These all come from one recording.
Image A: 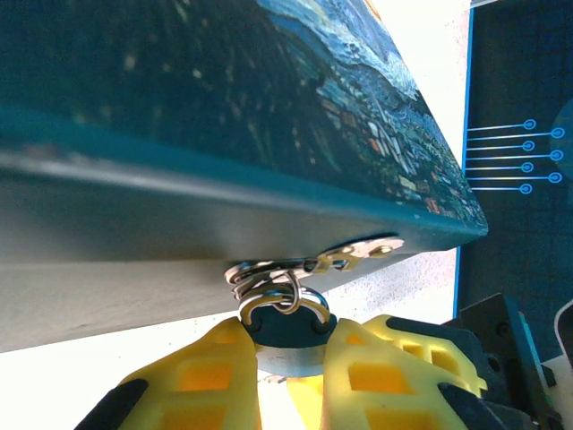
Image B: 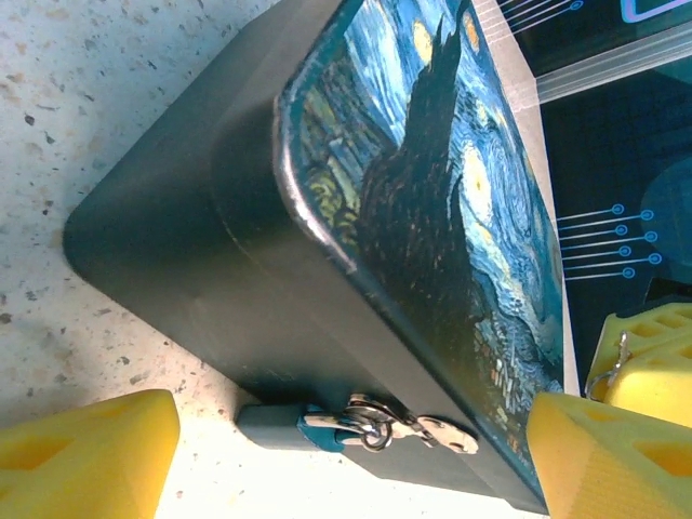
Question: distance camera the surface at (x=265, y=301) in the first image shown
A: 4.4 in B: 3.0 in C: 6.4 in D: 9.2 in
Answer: B

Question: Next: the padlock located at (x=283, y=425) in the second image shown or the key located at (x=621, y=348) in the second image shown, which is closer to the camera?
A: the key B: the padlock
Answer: B

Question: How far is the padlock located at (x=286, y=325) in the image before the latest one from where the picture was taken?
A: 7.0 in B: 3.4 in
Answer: B

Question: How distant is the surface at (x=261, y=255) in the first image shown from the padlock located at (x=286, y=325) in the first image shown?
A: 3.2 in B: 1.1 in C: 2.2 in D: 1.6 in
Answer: B

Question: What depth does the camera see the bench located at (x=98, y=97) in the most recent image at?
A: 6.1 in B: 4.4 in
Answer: B

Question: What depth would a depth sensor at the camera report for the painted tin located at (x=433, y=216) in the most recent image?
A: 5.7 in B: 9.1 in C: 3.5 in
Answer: C

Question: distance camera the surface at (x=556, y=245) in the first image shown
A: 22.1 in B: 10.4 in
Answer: A

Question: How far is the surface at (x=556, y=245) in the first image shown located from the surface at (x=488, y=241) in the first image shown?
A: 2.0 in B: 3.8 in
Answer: B

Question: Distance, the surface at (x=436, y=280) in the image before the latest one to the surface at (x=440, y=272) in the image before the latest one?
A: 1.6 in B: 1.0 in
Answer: B

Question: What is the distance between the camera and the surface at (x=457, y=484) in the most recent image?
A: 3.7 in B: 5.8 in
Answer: B

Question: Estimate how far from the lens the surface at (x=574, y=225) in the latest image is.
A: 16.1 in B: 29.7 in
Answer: B

